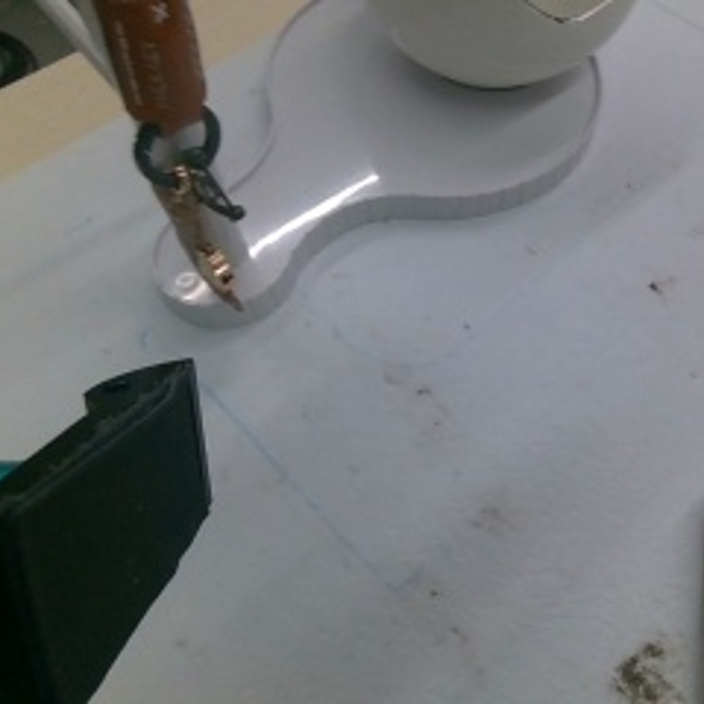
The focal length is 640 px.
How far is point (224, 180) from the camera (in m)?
0.281
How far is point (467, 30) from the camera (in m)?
0.262
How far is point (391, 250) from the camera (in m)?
0.284
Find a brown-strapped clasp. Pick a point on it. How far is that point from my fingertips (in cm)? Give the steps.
Where the fingertips would meet: pixel (500, 393), depth ≈ 11.4 cm
Brown-strapped clasp: pixel (195, 239), depth ≈ 21.4 cm
Forward = object depth - fingertip depth = 21.4 - 11.4 = 10.0 cm
Right of the fingertips ≈ -9.4 cm
Down from the fingertips ≈ -4.6 cm
Distance = sqrt(forward^2 + right^2 + down^2) = sqrt(10.0^2 + (-9.4)^2 + (-4.6)^2) = 14.5 cm
